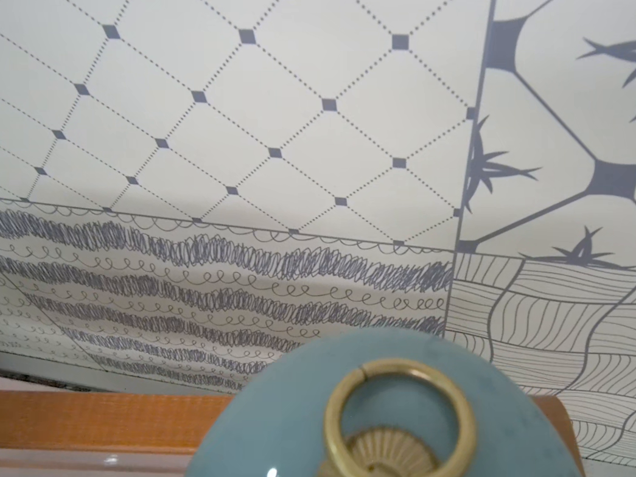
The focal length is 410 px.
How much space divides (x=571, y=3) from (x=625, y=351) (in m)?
0.226

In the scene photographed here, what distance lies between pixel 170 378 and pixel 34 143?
30.5 centimetres

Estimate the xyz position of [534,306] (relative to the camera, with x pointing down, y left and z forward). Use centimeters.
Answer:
(4.2, -14.4, 25.3)

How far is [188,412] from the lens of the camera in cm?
16.3

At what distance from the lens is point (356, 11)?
172 mm

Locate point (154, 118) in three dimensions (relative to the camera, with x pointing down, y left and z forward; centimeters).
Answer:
(-5.9, 8.6, 24.2)

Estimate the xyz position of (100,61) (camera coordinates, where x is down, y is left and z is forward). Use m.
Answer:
(-0.080, 0.105, 0.226)

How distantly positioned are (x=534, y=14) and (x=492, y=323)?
0.189 metres

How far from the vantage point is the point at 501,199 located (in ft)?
0.681

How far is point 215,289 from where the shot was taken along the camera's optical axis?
0.343 meters

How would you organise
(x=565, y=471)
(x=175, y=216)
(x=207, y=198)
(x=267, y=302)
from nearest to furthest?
(x=565, y=471) < (x=207, y=198) < (x=175, y=216) < (x=267, y=302)

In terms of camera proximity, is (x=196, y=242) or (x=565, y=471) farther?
(x=196, y=242)

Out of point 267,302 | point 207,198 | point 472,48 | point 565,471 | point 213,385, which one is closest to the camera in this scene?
point 565,471

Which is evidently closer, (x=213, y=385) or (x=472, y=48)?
(x=472, y=48)

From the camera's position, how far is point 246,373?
1.454 feet

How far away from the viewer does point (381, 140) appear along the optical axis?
0.677 feet

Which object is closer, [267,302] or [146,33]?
[146,33]

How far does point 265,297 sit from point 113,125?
148 mm

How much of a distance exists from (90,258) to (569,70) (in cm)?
35.8

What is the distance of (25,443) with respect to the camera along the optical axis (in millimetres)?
170

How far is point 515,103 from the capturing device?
174 millimetres

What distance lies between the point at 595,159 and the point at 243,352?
13.30 inches

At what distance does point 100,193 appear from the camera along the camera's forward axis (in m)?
0.299
